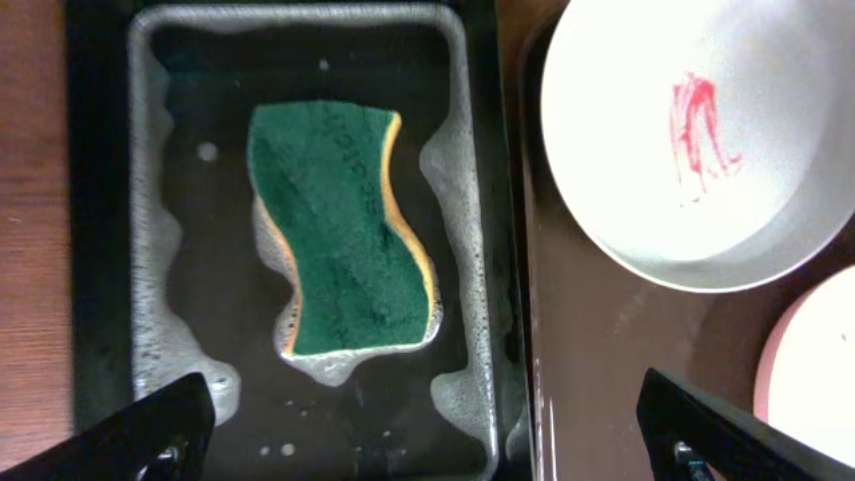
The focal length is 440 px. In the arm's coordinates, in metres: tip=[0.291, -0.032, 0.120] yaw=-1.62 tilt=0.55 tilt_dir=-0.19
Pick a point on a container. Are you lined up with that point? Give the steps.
Container: pixel (100, 201)
Spot straight below the gripper: (404, 329)
Gap right in the image ≈ -0.149 m
Gap up in the image ≈ 0.062 m
Image right, in the arm's axes = (cos(yaw), sin(yaw)) = (cos(-1.62), sin(-1.62)) = (-0.049, -0.999)
Image up, in the arm's axes = (-sin(yaw), cos(yaw)) = (0.999, -0.049)
Move = gap right × image right + gap up × image up = -0.149 × (-0.049, -0.999) + 0.062 × (0.999, -0.049) = (0.069, 0.146) m
Target = tip + move = (0.291, -0.032) + (0.069, 0.146) = (0.360, 0.114) m
Length of the move = √(0.069² + 0.146²) = 0.161 m
Lined up (within 0.02 m)? 0.161 ≥ 0.02, so no
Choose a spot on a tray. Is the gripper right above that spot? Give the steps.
Tray: pixel (588, 349)
Spot straight below the gripper: (404, 329)
Gap right in the image ≈ 0.100 m
Gap up in the image ≈ -0.011 m
Image right, in the arm's axes = (cos(yaw), sin(yaw)) = (cos(-1.62), sin(-1.62)) = (-0.049, -0.999)
Image up, in the arm's axes = (-sin(yaw), cos(yaw)) = (0.999, -0.049)
Move = gap right × image right + gap up × image up = 0.100 × (-0.049, -0.999) + (-0.011) × (0.999, -0.049) = (-0.016, -0.099) m
Target = tip + move = (0.291, -0.032) + (-0.016, -0.099) = (0.275, -0.131) m
Length of the move = √((-0.016)² + (-0.099)²) = 0.100 m
Lined up (within 0.02 m)? 0.100 ≥ 0.02, so no
